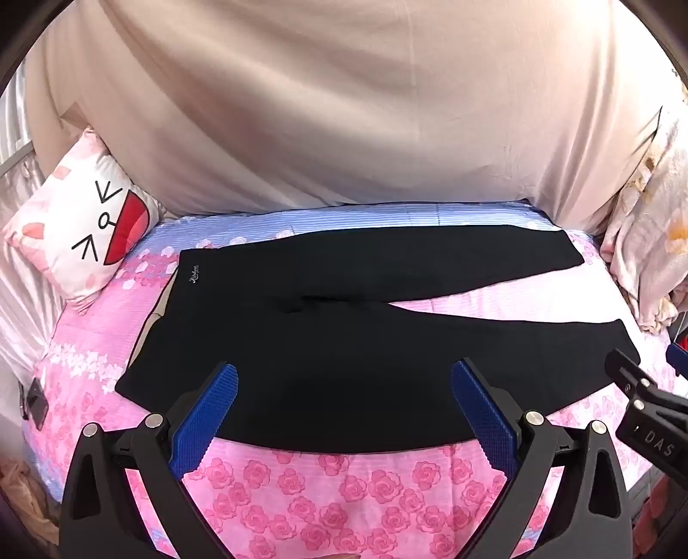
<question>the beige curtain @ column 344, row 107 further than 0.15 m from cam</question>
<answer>Yes</answer>
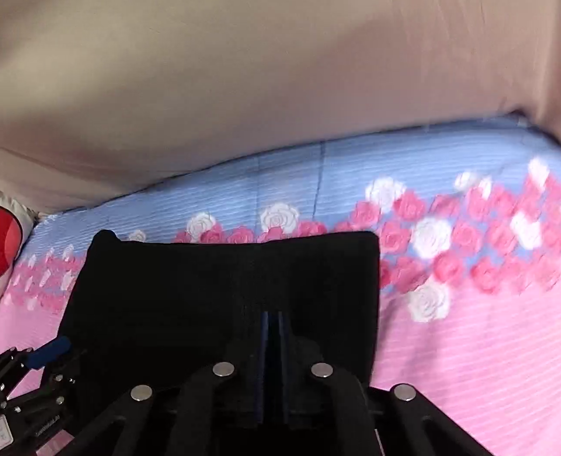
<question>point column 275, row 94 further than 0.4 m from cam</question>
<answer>No</answer>
